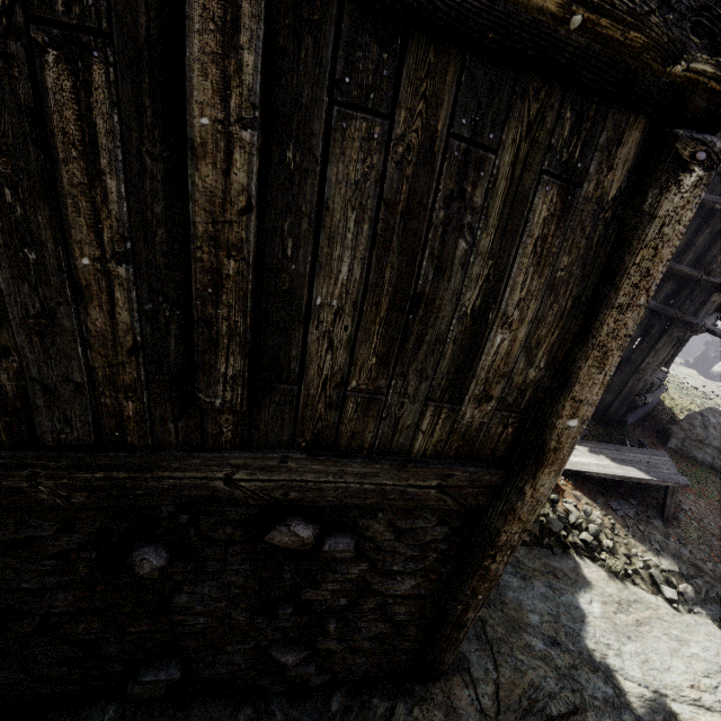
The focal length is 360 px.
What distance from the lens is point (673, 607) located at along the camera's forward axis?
5504 millimetres

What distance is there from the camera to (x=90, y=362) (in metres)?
1.65

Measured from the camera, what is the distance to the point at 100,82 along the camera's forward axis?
1.19m

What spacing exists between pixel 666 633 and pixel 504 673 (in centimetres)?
284

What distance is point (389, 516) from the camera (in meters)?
2.57

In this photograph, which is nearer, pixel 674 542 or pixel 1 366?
pixel 1 366

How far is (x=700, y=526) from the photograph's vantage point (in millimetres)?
6766

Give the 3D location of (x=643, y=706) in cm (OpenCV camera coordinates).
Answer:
(323, 395, 411)

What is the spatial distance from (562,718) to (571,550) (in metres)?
2.53

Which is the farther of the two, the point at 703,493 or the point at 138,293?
the point at 703,493

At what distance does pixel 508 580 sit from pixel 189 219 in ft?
19.1

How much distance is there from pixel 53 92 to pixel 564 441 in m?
2.92

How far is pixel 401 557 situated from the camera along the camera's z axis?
284cm

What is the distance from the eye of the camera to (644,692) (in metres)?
4.25

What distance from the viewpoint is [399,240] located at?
159 cm

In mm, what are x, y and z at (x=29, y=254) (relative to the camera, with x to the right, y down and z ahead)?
(-1257, -405, 1370)

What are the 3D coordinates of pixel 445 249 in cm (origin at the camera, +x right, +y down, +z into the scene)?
(39, -50, 164)

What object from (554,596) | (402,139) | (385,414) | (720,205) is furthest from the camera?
(720,205)

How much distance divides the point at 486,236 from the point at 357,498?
5.68 ft

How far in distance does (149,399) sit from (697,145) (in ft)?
9.04

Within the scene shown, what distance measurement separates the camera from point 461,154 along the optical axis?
1492 mm

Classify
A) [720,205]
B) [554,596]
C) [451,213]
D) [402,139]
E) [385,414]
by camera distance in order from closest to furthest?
[402,139], [451,213], [385,414], [554,596], [720,205]
